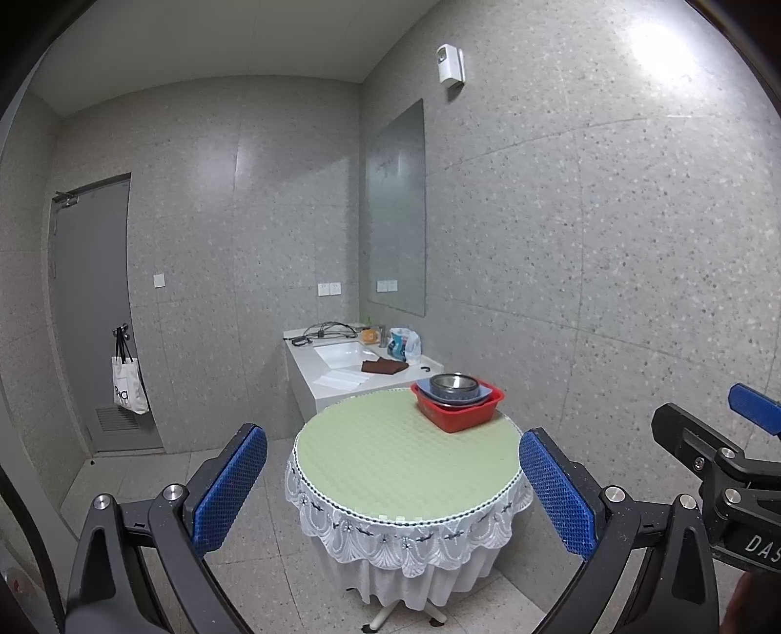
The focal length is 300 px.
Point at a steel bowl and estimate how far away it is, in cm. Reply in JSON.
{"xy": [454, 386], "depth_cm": 83.2}
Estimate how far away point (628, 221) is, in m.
0.531
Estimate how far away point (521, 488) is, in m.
0.584
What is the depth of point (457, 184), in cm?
110.4
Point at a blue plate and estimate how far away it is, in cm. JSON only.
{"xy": [424, 384], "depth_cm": 84.5}
